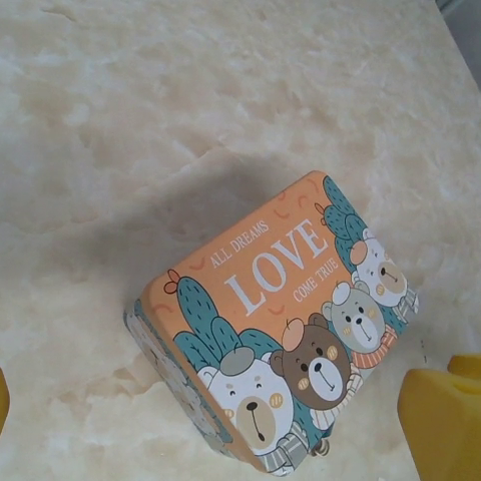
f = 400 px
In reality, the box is 12.8 cm wide.
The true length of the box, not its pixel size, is 18.2 cm.
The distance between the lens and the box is 23.3 cm.
